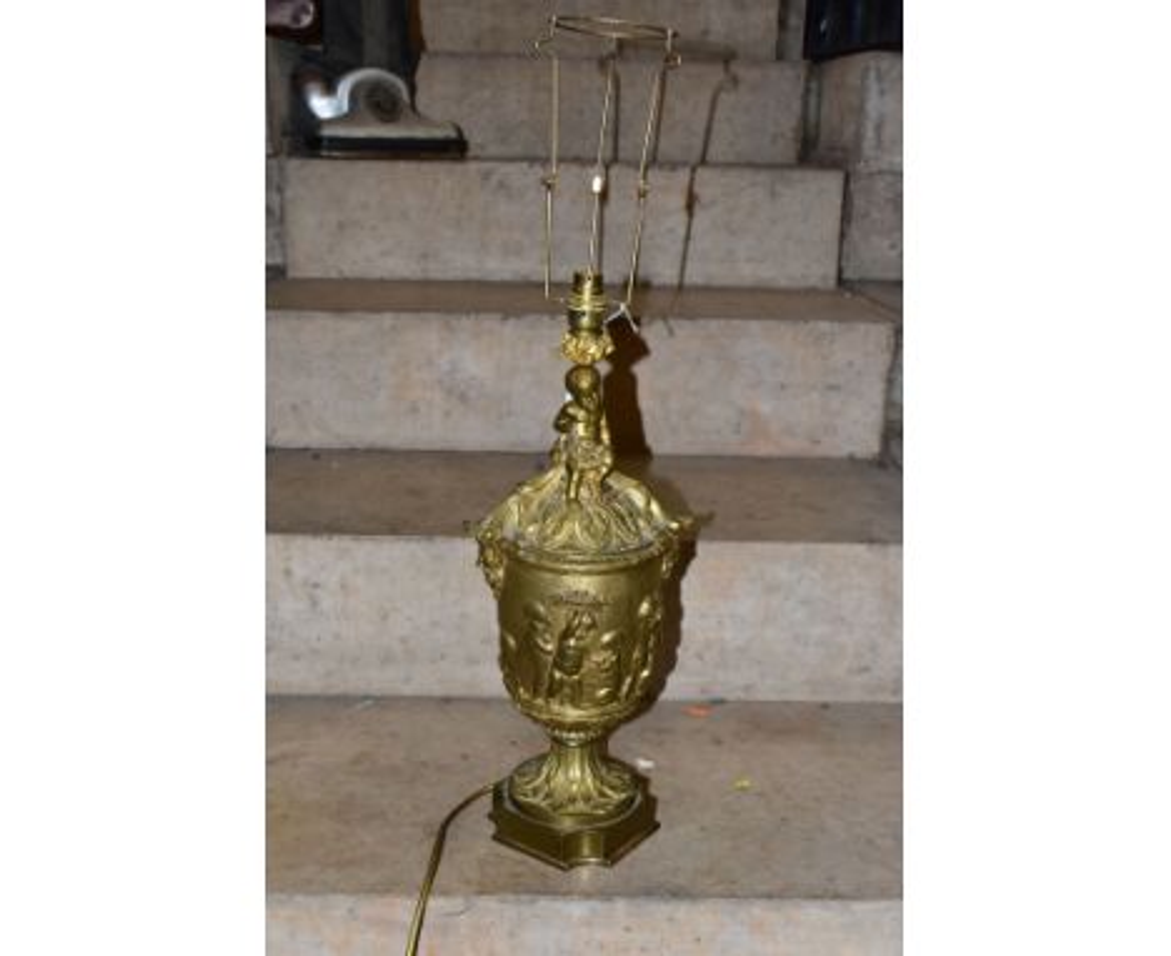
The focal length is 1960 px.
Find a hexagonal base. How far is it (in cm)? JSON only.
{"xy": [574, 832], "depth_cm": 185.8}
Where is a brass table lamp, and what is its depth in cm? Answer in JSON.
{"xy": [579, 551], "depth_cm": 175.5}
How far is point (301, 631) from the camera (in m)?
2.154
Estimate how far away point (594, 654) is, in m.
1.788
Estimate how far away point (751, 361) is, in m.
2.390
